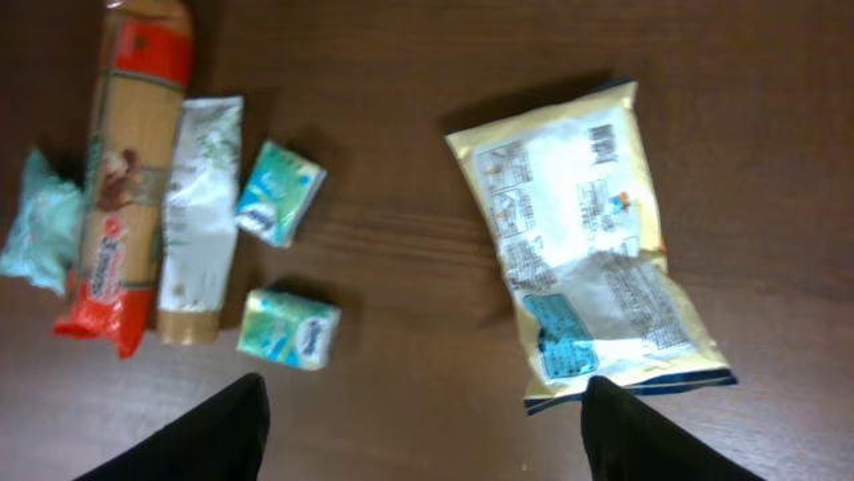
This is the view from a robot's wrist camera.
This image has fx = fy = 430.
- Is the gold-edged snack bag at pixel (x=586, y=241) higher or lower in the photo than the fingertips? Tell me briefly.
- The gold-edged snack bag at pixel (x=586, y=241) is higher in the photo.
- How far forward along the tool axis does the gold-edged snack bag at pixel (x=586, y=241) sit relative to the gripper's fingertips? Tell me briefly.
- Looks like 8.1 inches.
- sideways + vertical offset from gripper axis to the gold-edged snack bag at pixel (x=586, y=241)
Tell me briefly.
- Move the gripper 4.5 inches right and 2.2 inches down.
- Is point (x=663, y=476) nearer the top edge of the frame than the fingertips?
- No.
